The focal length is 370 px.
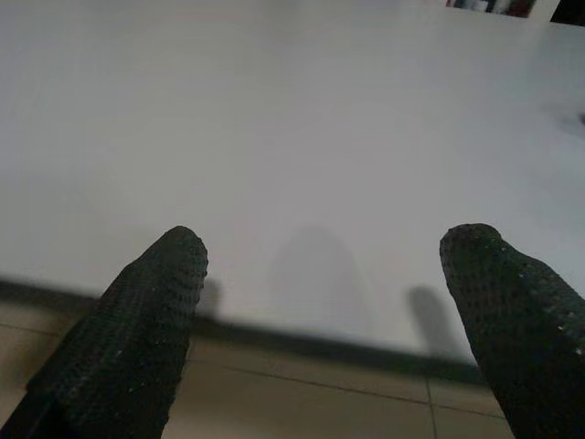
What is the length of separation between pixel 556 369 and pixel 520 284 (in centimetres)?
1.6

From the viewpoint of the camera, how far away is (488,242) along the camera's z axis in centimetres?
8.3

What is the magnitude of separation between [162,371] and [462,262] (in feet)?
0.235

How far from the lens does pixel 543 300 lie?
0.066m

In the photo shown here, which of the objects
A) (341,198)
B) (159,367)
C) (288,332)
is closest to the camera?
(159,367)

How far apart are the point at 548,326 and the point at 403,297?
7.0 centimetres

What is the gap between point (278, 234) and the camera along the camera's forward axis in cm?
14.9

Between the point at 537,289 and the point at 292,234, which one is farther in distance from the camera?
the point at 292,234

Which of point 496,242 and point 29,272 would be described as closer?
point 496,242

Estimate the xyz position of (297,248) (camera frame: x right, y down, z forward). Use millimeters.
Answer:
(1, 12, 145)

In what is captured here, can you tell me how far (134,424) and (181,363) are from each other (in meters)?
0.021

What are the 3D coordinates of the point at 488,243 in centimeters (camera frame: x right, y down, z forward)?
(4.4, 0.6, 8.3)

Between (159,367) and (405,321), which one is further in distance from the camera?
(405,321)

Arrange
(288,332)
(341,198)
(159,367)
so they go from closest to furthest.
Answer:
(159,367)
(288,332)
(341,198)

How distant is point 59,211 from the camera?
0.145 m

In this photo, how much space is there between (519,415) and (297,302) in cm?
7.2

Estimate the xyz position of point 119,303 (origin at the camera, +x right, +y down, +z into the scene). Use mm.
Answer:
(-33, 16, 69)

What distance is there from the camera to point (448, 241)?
100 millimetres

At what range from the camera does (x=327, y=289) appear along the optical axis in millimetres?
131

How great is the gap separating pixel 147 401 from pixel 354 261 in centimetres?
9.5

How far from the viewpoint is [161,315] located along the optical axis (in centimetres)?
6.7

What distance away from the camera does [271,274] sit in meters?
0.133

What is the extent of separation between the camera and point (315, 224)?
156mm
